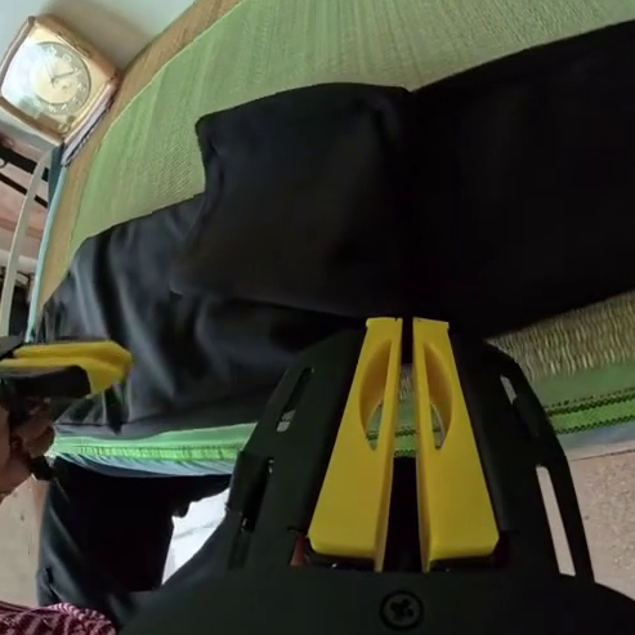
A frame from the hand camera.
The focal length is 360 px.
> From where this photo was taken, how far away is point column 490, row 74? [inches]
8.6
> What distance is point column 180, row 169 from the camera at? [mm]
482
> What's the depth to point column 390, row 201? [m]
0.239
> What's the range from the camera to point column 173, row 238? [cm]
40.9
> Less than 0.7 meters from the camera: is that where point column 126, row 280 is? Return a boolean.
true
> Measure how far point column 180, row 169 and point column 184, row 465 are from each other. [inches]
15.0
